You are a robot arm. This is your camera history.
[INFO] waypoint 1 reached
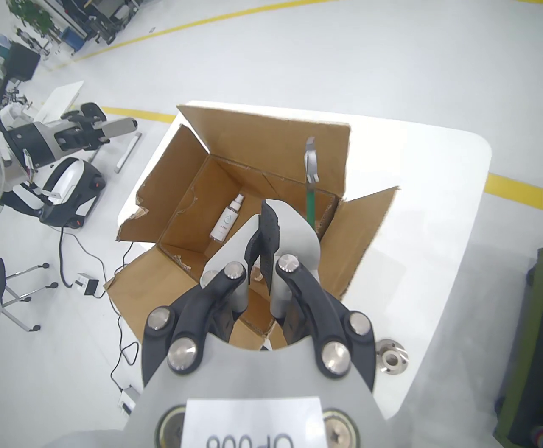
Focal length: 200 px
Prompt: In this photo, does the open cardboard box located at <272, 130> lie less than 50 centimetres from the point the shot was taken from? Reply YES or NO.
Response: YES

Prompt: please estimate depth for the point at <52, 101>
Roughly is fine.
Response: 167 centimetres

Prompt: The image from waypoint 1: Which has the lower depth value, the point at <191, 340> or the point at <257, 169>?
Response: the point at <191, 340>

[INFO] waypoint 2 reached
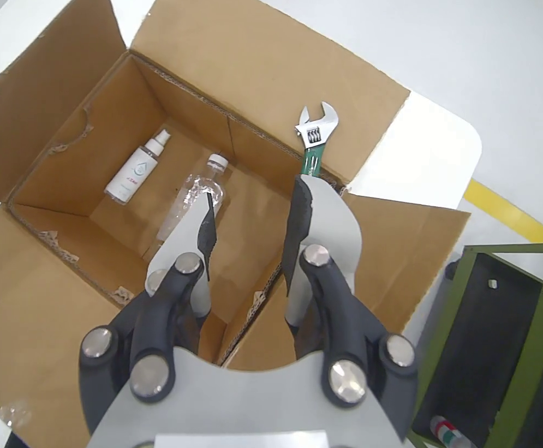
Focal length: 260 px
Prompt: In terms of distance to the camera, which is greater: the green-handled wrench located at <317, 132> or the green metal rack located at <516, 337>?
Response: the green metal rack

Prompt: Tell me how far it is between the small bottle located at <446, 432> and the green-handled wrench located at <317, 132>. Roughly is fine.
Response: 105 centimetres

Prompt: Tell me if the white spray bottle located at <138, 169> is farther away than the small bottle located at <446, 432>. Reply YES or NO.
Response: NO

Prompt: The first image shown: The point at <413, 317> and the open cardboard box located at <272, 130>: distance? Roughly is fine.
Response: 40 centimetres

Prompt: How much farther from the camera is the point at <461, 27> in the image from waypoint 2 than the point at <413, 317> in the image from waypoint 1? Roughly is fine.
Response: 83 centimetres

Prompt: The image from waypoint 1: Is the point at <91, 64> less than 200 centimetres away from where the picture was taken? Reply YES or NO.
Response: NO

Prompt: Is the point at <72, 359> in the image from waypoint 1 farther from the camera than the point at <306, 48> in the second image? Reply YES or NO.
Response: YES

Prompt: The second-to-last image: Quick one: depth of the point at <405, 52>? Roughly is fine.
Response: 119 centimetres

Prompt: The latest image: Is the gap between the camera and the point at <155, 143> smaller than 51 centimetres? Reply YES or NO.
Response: YES

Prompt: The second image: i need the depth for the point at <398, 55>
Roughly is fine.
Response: 114 centimetres

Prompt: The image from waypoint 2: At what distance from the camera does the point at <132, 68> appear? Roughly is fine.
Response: 29 centimetres

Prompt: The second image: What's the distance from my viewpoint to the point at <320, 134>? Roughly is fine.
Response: 26 centimetres

